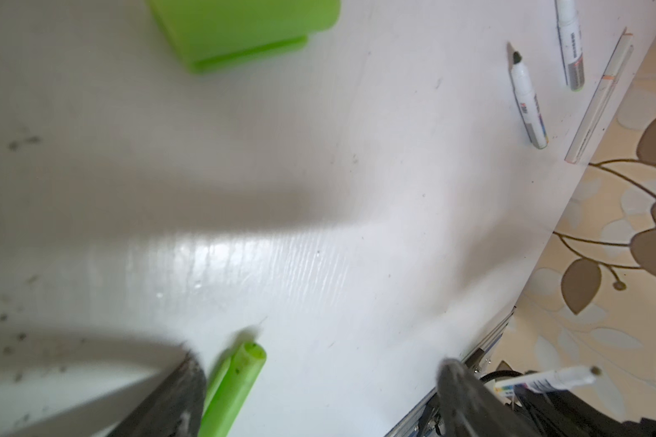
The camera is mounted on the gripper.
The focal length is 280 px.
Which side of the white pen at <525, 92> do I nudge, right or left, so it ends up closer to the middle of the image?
right
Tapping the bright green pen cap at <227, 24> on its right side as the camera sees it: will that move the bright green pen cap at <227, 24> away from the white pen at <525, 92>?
yes
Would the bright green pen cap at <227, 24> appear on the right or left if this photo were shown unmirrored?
left
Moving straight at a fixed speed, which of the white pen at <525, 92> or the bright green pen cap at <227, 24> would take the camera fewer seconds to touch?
the bright green pen cap
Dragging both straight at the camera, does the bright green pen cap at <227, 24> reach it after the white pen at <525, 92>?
no
